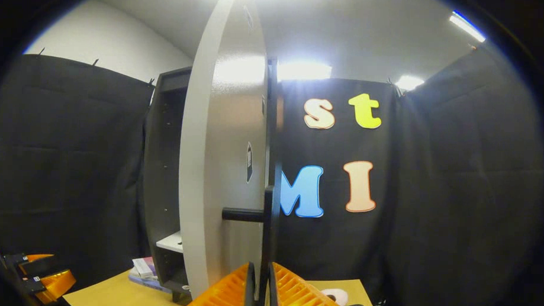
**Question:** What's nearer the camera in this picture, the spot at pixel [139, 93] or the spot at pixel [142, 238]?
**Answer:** the spot at pixel [142, 238]

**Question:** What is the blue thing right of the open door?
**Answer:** A letter M

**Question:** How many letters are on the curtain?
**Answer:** There are four letters on the curtain.

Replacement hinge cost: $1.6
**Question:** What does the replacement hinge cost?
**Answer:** The replacement hinge costs $1.6.

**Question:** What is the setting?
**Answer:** It is an indoor space enclosed by black curtains under bright ceiling lights.

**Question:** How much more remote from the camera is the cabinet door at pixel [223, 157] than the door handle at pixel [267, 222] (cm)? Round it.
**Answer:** approximately 2 centimetres

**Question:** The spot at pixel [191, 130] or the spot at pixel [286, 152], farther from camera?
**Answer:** the spot at pixel [286, 152]

